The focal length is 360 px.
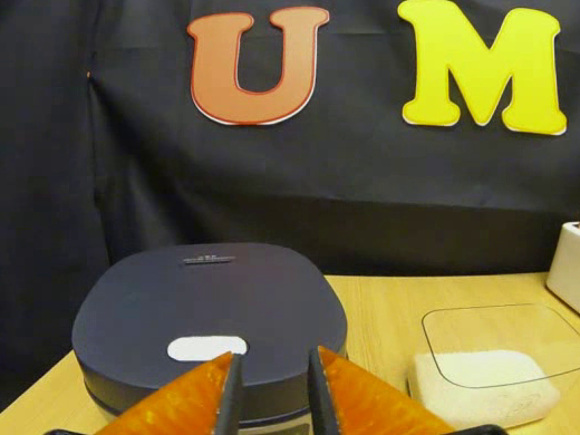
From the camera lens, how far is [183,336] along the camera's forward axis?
20.3cm

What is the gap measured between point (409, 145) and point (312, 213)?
239 mm

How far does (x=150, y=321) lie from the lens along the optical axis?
21.7 centimetres

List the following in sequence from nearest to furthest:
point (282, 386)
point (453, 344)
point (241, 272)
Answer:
point (282, 386), point (241, 272), point (453, 344)

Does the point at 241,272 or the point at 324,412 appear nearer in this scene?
the point at 324,412

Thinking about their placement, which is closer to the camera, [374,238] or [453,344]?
[453,344]

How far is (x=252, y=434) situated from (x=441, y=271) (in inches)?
24.41

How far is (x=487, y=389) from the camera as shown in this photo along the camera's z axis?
267mm

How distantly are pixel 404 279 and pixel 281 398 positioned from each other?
570 millimetres

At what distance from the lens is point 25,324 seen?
66.2 centimetres

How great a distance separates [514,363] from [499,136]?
44.4 centimetres

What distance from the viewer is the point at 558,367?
0.333m

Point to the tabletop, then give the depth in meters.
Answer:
(373,303), 0.594 meters

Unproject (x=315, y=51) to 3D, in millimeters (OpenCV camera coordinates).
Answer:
(51, -371, 629)

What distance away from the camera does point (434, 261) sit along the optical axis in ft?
2.261

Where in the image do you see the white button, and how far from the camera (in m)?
(206,348), 0.193 m

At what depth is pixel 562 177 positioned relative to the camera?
0.529 m

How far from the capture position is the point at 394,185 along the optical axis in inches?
25.21

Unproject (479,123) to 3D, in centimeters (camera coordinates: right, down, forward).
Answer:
(34.8, -19.3, 56.2)
